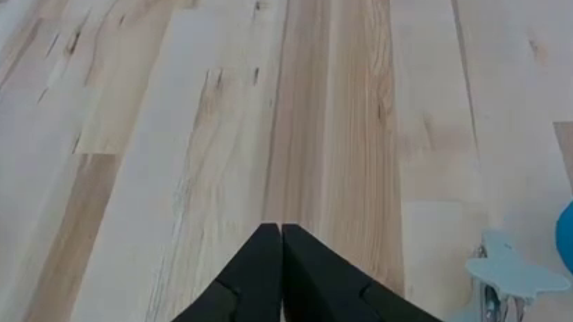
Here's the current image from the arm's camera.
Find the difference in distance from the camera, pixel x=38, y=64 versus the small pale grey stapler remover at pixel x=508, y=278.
~16.0 cm
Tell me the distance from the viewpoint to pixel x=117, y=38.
~36.3 cm
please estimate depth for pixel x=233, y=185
~27.4 cm
